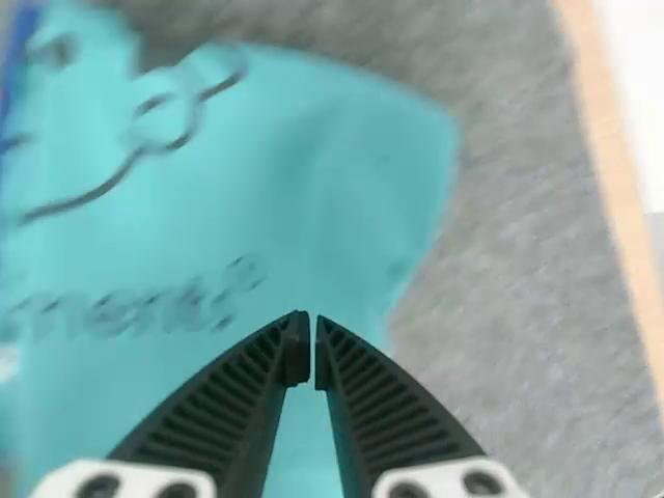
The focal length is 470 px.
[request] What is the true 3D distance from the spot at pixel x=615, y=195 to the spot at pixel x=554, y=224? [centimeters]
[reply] 5 centimeters.
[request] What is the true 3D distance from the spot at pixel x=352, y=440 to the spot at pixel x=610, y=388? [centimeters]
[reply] 27 centimeters.
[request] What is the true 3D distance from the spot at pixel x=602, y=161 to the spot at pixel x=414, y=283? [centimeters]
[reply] 14 centimeters.
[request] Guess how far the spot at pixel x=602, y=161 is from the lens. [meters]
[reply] 0.28 meters.
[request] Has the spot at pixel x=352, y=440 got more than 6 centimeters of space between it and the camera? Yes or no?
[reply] Yes.
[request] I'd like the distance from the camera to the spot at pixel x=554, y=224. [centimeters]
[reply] 28 centimeters.
